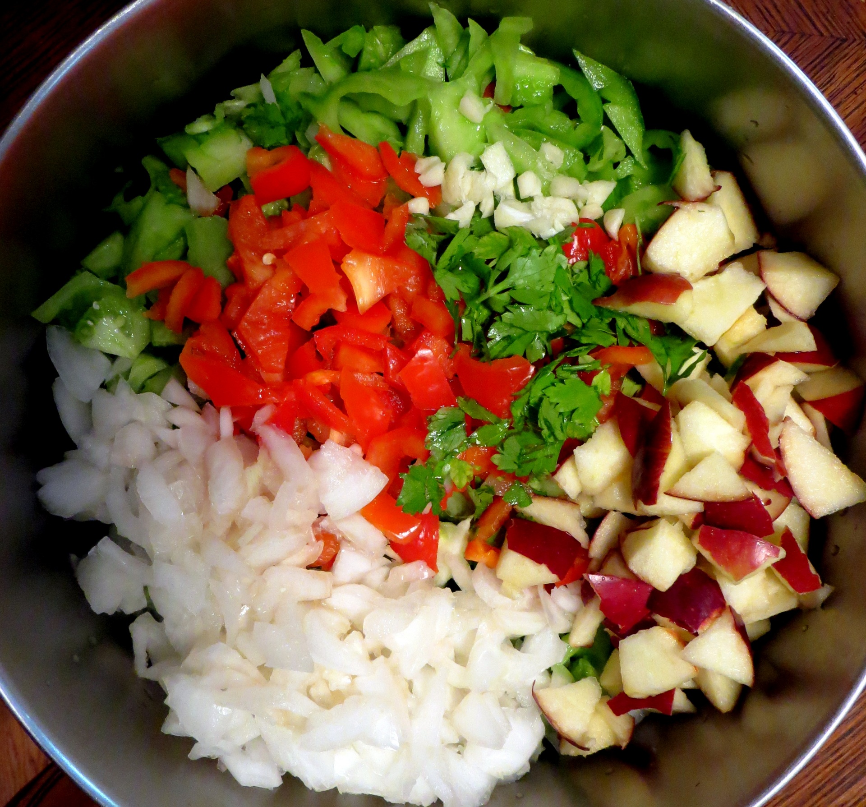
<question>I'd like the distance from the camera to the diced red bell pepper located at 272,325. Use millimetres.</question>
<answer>260 millimetres</answer>
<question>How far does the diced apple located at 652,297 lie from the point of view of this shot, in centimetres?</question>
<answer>25.8 centimetres</answer>
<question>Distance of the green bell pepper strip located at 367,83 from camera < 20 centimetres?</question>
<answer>no</answer>
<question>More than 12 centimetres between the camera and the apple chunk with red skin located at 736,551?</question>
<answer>yes</answer>
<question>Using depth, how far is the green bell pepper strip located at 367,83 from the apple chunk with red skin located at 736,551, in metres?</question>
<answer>0.161 metres</answer>
